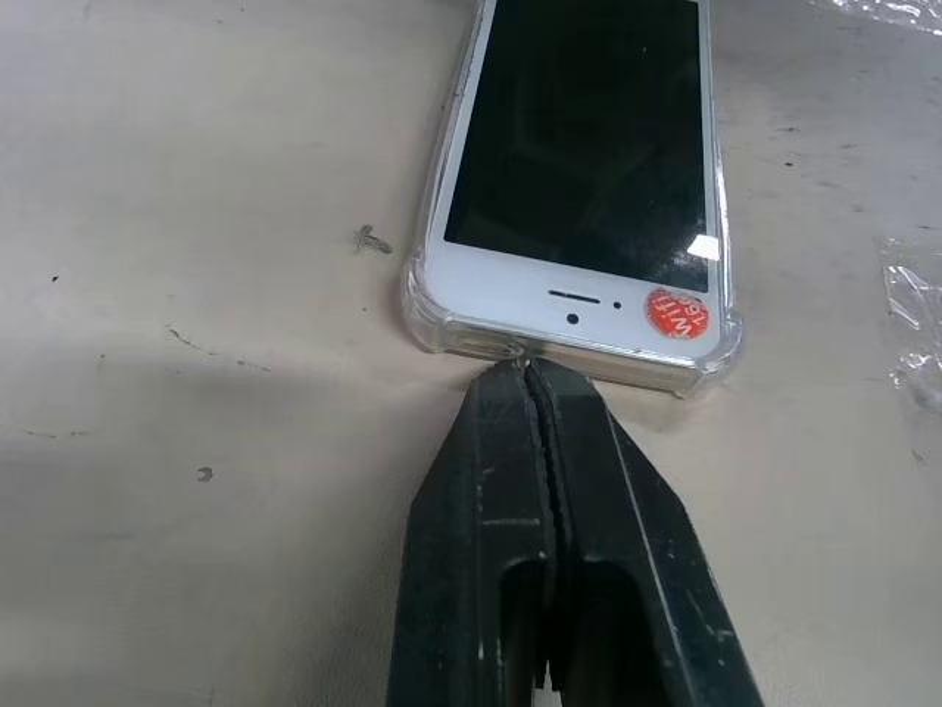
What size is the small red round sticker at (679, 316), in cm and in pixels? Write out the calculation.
Physical size ≈ 1.2 cm
Edges: (645, 308), (708, 324)
Size in pixels = √((708 - 645)² + (324 - 308)²) = 65 px
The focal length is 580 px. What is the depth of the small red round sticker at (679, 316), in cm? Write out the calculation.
Distance from the camera = focal length × physical size / size in pixels = 580 × 1.2 / 65 = 10.7 cm
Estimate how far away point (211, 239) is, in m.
0.11
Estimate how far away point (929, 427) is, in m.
0.11
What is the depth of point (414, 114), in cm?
13.0
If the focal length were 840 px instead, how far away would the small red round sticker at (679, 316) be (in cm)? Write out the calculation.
Distance from the camera = focal length × physical size / size in pixels = 840 × 1.2 / 65 = 15.5 cm
